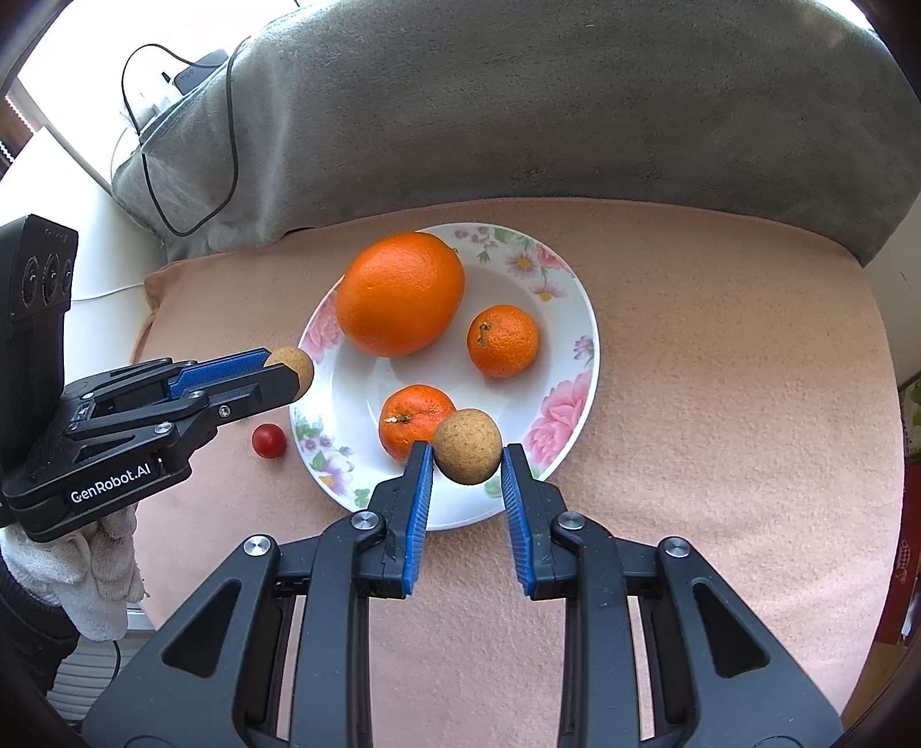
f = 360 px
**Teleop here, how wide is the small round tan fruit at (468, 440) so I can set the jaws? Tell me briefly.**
Something like 2.4 cm.

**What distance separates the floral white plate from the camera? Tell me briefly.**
I'd say 16.7 cm.

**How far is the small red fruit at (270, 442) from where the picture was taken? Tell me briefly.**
Roughly 21.2 cm.

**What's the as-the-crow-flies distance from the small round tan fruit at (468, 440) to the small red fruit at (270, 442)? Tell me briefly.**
Close to 16.6 cm.

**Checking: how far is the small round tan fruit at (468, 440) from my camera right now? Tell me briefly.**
11.6 cm.

